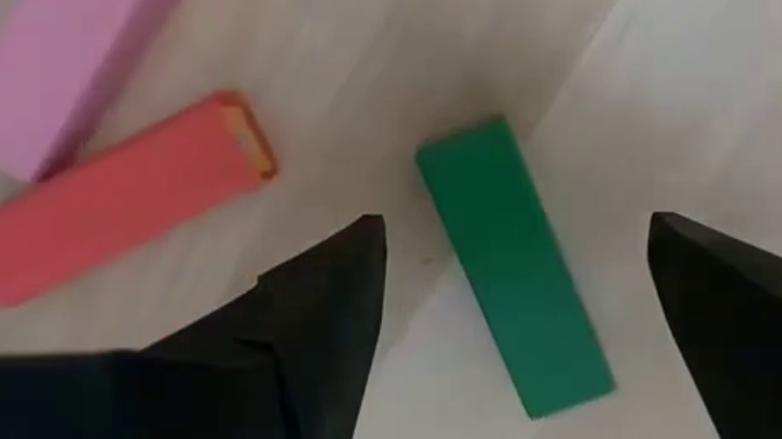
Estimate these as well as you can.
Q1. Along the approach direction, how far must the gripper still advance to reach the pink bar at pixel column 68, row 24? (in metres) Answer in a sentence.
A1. Counting only the direction the gripper points, the pink bar at pixel column 68, row 24 is ahead of the jaw tips by 0.040 m.

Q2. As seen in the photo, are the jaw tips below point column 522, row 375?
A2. No.

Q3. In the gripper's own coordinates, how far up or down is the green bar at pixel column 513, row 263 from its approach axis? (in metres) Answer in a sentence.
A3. According to the wrist camera, the green bar at pixel column 513, row 263 sits relative to the claw's center line at 0.024 m down.

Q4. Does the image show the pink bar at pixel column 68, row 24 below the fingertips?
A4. No.

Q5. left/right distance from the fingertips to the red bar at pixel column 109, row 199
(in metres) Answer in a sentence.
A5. Relative to the jaws, the side-to-side position of the red bar at pixel column 109, row 199 is 0.096 m left.

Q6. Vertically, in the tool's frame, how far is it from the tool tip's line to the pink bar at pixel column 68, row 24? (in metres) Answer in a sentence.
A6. Looking through the wrist camera, the vertical separation between the gripper's forward line and the pink bar at pixel column 68, row 24 is 0.035 m up.

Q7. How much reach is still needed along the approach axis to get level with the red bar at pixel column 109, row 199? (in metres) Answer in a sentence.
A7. The along-axis distance from the fingertips to the red bar at pixel column 109, row 199 works out to 0.022 m.

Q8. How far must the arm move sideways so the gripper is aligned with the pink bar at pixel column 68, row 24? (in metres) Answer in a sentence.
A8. Seen from the wrist camera, the pink bar at pixel column 68, row 24 is offset from the fingertips by 0.108 m left.

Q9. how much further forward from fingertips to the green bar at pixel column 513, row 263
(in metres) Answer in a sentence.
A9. Along the gripper's pointing direction, the green bar at pixel column 513, row 263 lies ahead of the fingertips by 0.026 m.

